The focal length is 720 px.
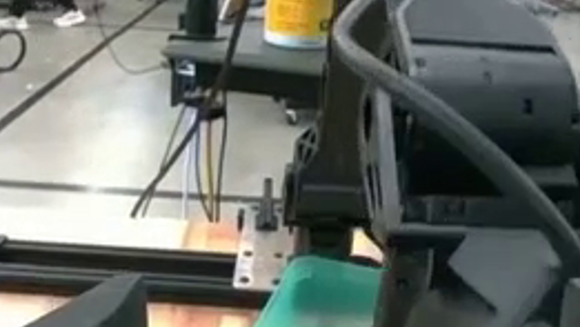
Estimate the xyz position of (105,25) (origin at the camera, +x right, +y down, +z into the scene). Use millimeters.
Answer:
(-1356, -1010, 5311)

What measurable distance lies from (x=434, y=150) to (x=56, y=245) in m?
0.570

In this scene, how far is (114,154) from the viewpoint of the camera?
3.214 metres

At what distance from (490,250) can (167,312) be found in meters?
0.486

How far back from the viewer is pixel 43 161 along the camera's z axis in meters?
3.103

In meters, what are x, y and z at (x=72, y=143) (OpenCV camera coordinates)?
(-1.004, -0.091, 3.321)

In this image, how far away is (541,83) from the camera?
0.244 m

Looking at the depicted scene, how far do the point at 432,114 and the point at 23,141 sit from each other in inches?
130.20

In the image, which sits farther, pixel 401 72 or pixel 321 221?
pixel 321 221

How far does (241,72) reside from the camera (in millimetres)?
1040

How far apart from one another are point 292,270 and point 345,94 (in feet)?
0.573

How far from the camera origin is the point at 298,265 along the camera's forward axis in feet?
2.117

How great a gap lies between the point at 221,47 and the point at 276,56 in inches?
3.29

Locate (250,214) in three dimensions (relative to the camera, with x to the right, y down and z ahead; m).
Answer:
(-0.045, 0.058, 0.809)

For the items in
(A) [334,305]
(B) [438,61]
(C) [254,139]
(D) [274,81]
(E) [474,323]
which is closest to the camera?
(E) [474,323]

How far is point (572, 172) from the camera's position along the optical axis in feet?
0.797

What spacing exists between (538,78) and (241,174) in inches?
114.59

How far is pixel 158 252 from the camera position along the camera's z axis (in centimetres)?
72.2

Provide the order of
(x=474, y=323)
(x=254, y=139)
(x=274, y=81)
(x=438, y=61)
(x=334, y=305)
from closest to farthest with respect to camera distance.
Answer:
1. (x=474, y=323)
2. (x=438, y=61)
3. (x=334, y=305)
4. (x=274, y=81)
5. (x=254, y=139)

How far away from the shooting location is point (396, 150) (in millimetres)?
237

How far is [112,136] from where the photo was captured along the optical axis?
134.49 inches

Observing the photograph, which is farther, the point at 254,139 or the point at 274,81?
the point at 254,139
